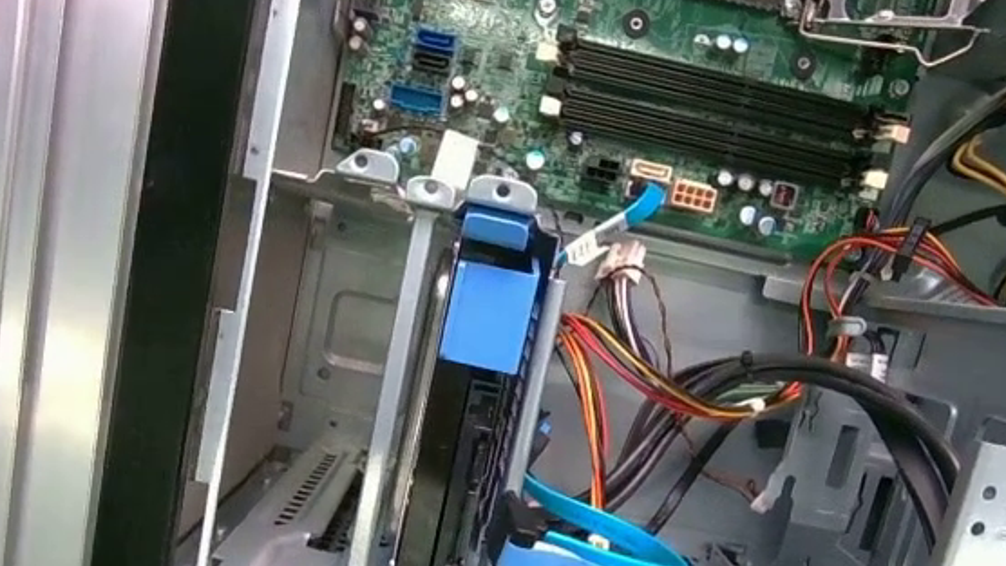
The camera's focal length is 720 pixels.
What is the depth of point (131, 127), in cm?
33.8
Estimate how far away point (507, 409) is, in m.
0.20
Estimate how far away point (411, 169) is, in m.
0.32
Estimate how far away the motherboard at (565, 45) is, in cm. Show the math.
Physical size ≈ 25.0 cm
Edge pixels: (351, 8), (905, 104)
Size in the image = √((905 - 351)² + (104 - 8)²) = 562 px
Depth = focal length × physical size / size in the image = 720 × 25.0 / 562 = 32.0 cm
